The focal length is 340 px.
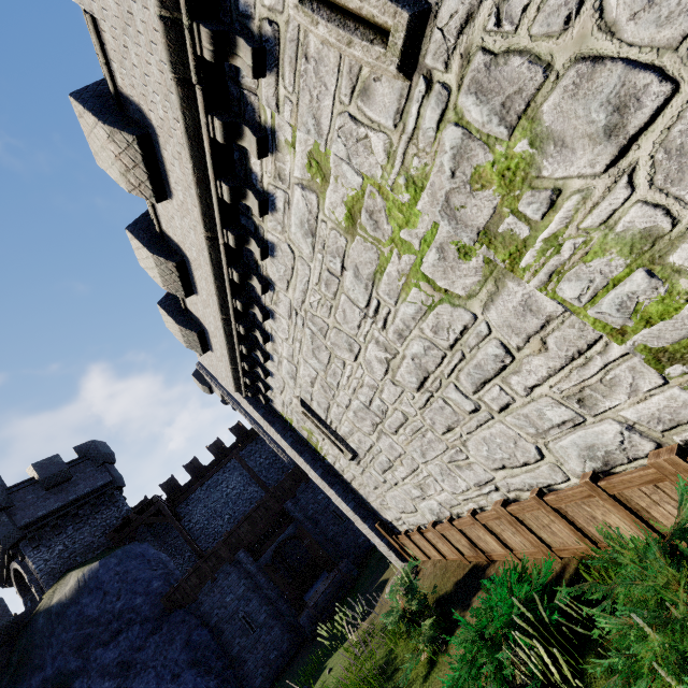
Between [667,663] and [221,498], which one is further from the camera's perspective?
[221,498]

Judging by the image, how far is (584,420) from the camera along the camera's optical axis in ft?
13.1

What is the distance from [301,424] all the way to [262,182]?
7.86 metres

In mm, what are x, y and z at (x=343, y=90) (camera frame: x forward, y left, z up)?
(3676, 6, 2705)

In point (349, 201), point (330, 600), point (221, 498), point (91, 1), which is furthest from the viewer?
point (221, 498)

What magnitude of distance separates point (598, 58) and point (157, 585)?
21.6 m

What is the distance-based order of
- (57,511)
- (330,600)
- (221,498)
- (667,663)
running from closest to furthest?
(667,663)
(330,600)
(57,511)
(221,498)

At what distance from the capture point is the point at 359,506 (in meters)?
11.4

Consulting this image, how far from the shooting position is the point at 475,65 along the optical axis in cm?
277

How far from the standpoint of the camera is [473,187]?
333cm

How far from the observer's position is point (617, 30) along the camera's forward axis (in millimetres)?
2180

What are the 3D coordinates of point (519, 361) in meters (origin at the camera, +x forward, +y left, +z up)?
(4.14, -2.11, -0.21)

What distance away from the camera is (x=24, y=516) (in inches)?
732

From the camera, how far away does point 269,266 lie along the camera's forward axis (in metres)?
6.93

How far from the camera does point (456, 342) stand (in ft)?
15.3

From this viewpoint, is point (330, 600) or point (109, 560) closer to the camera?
point (330, 600)

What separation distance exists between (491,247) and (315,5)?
287cm

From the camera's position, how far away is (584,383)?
147 inches

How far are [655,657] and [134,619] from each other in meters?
19.3

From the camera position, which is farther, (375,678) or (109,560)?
(109,560)

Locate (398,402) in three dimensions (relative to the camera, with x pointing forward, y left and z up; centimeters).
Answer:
(653, -103, -111)

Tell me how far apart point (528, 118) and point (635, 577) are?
365 centimetres

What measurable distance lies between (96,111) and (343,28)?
546 centimetres
